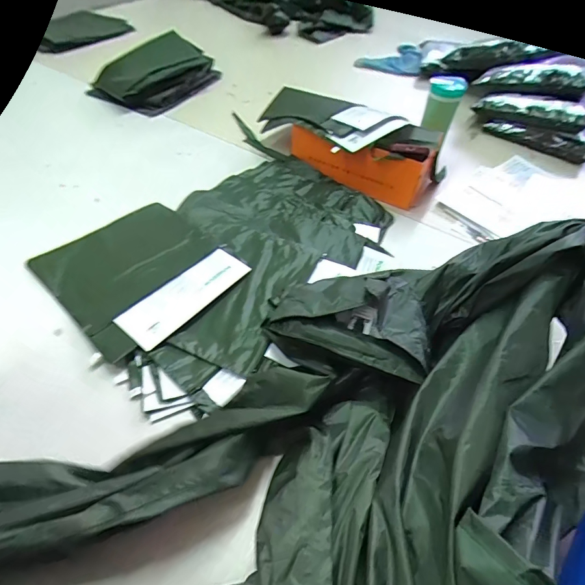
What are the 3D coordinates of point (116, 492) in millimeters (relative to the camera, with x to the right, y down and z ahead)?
(-183, 208, 386)

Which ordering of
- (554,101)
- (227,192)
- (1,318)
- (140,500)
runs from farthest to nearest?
(554,101) > (227,192) > (1,318) > (140,500)

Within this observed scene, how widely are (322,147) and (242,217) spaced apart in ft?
0.763

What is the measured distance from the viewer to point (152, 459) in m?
0.417

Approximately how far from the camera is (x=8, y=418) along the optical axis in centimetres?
49.4

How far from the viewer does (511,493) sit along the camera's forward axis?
0.317 m

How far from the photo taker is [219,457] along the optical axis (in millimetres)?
396

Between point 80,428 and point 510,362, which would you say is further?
point 80,428

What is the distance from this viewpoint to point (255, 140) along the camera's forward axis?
0.946m

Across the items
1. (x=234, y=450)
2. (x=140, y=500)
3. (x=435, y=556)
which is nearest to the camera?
(x=435, y=556)

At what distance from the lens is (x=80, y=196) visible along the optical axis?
2.610ft

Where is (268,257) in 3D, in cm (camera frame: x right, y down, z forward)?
(-4.3, -6.1, 65.2)

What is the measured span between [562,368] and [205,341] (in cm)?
44.7

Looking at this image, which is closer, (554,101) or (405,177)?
(405,177)

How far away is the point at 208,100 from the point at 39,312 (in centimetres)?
78.8

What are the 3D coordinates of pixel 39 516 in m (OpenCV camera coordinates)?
(-0.250, 0.222, 0.367)

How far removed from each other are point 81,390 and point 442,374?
1.589 ft

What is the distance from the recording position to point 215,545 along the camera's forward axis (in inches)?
16.19

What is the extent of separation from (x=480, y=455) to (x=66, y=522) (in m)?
0.399

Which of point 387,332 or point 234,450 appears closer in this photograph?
point 234,450

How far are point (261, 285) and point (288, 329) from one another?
0.165m

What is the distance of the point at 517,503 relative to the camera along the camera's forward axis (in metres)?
0.313

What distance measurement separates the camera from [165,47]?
1085 mm
